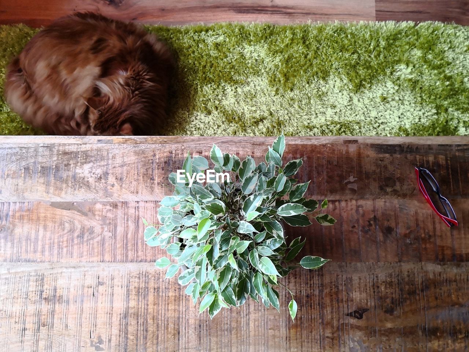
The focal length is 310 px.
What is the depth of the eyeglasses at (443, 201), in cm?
90.2
